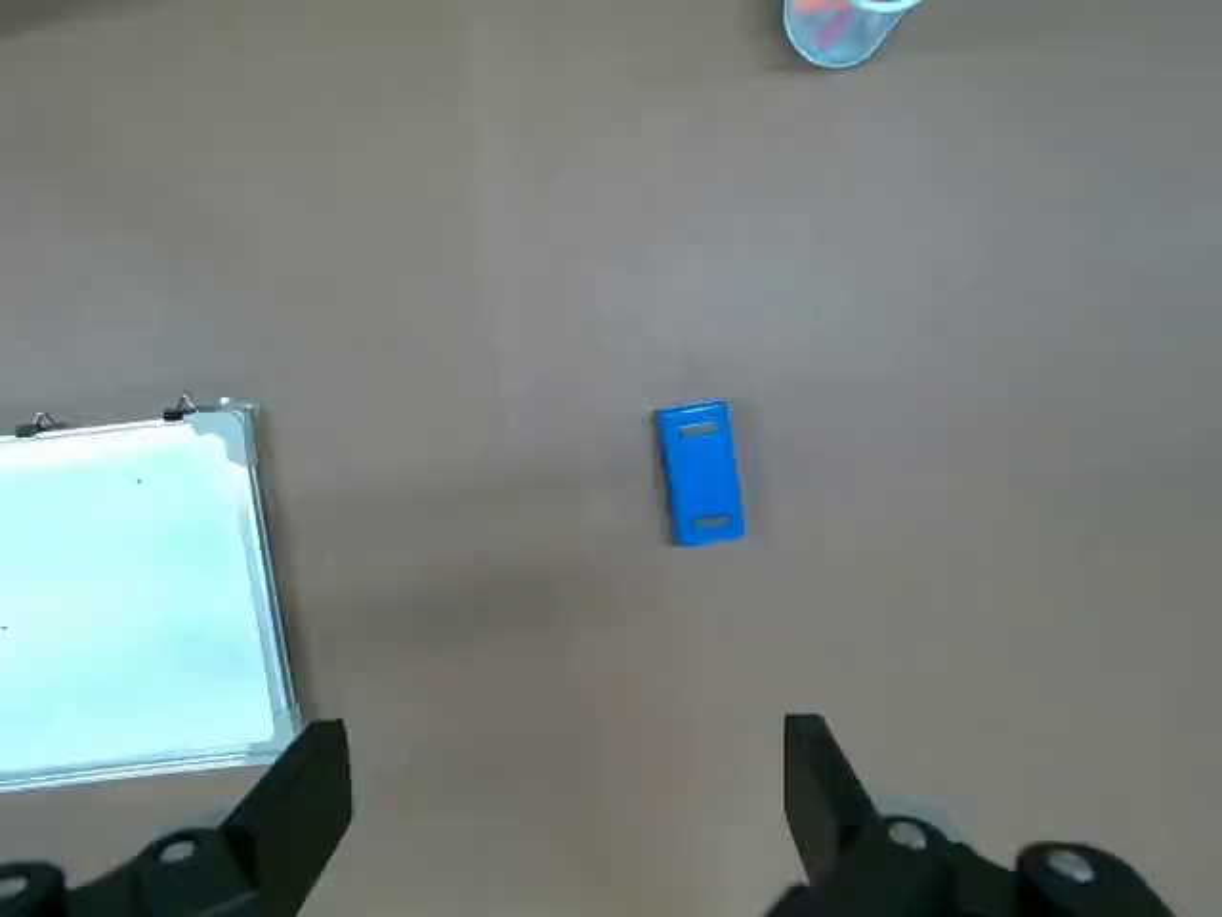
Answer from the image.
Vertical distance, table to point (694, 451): 3.1 cm
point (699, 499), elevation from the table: 2.8 cm
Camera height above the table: 59.5 cm
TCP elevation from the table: 44.6 cm
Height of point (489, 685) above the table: 0.0 cm
